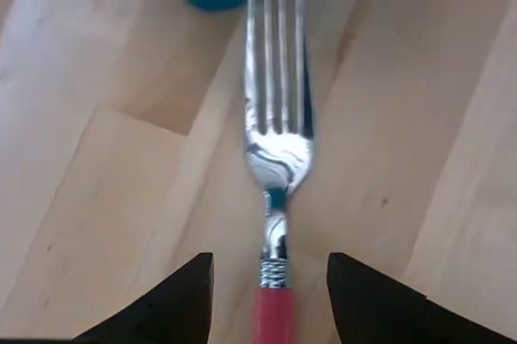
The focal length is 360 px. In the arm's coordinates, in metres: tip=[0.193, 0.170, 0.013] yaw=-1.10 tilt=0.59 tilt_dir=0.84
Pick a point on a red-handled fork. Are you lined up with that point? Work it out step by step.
Red-handled fork: pixel (274, 190)
Spot straight below the gripper: (277, 267)
Error right in the picture ≈ 0.000 m
Error up in the picture ≈ 0.028 m
Picture right, in the arm's axes = (cos(yaw), sin(yaw)) = (cos(-1.10), sin(-1.10)) = (0.454, -0.891)
Picture up, in the arm's axes = (-sin(yaw), cos(yaw)) = (0.891, 0.454)
Move = error right × picture right + error up × picture up = 0.000 × (0.454, -0.891) + 0.028 × (0.891, 0.454) = (0.025, 0.013) m
Target = tip + move = (0.193, 0.170) + (0.025, 0.013) = (0.218, 0.183) m
Length of the move = √(0.025² + 0.013²) = 0.028 m
Lined up (within 0.02 m)? 0.028 ≥ 0.02, so no
